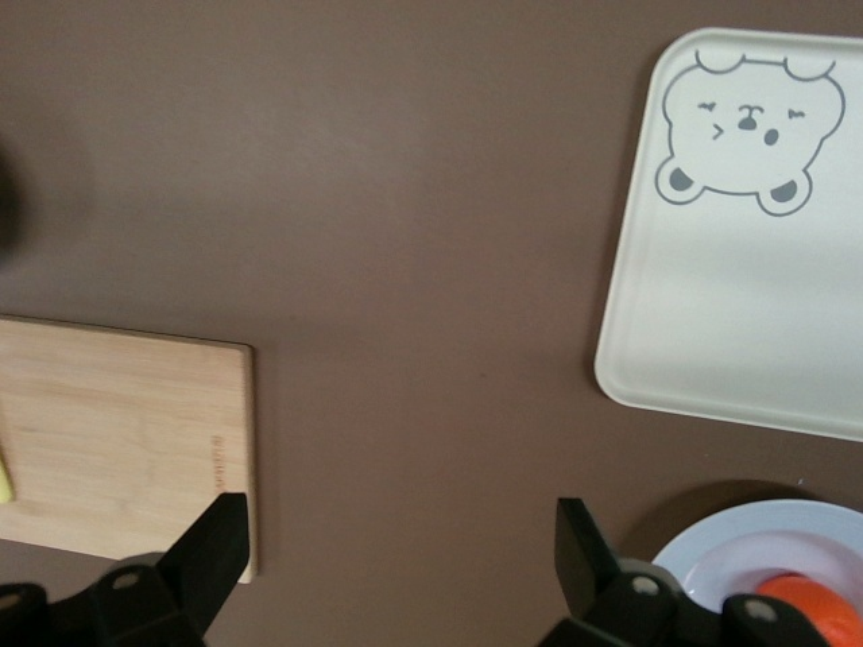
Input: Give me the side offset to the tray at pixel x=732, y=322, measured from the fingertips.
a. right by 231 millimetres
b. left by 231 millimetres
Output: a
Input: Tool tip moves 140 millimetres along its heading. Still short of the orange afterwards?
a. Yes
b. No
Output: a
Input: Looking at this frame, how far are the fingertips from the plate at pixel x=747, y=545?
a. 386 millimetres
b. 178 millimetres
c. 837 millimetres
d. 1817 millimetres
Output: a
Input: vertical gripper-frame offset to the orange?
a. up by 169 millimetres
b. down by 169 millimetres
Output: b
Input: Is the orange right of the gripper or left of it?
a. right
b. left
Output: a
